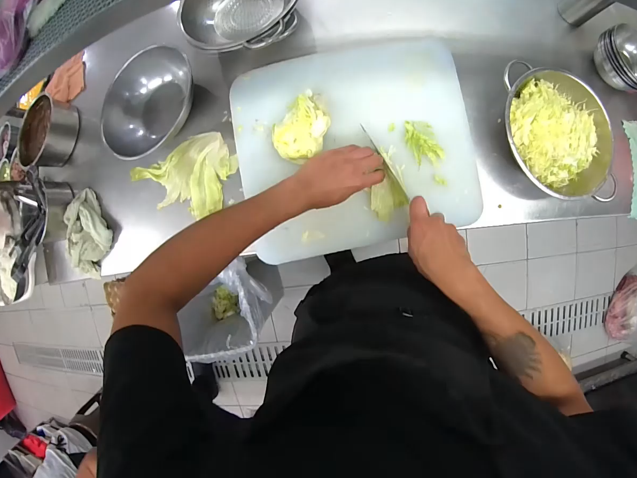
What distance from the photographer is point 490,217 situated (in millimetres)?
530

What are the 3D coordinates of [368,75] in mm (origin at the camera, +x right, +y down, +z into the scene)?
(71, -278, 510)

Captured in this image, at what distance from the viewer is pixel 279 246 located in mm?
549

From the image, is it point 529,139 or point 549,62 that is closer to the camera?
point 529,139

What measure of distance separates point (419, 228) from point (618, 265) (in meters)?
1.66

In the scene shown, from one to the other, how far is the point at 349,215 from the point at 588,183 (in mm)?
467

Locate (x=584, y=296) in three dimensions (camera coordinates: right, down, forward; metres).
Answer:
(1.370, 0.291, 1.298)

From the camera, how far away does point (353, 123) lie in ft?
1.69

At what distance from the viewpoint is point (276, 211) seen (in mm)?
428

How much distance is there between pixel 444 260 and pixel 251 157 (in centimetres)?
35.1

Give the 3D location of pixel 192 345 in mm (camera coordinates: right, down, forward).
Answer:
(-467, 361, 1084)

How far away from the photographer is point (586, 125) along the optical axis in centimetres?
41.5

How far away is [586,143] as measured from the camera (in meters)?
0.42

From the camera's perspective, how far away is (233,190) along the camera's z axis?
0.58m

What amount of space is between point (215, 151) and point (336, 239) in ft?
0.91

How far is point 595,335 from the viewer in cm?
129.1

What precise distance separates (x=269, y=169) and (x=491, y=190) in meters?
0.39

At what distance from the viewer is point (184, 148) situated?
563 millimetres

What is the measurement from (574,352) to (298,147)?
1780 mm
